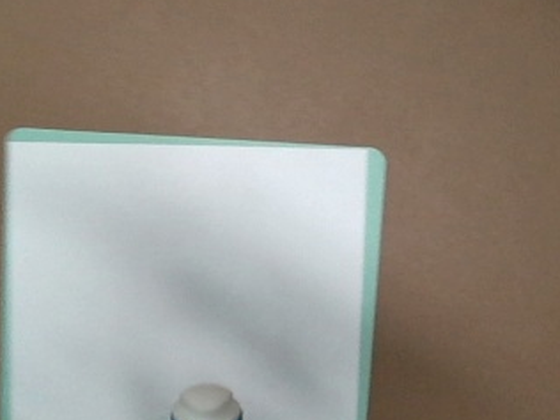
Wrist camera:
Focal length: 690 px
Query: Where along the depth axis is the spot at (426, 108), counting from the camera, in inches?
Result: About 15.9 in.
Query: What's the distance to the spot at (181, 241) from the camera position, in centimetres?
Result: About 40.3 cm.
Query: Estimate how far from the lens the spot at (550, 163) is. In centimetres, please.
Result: About 40.5 cm.
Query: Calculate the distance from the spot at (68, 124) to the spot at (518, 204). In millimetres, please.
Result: About 268 mm.
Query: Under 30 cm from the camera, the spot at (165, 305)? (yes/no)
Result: No.
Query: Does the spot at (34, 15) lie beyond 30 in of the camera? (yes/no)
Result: No.
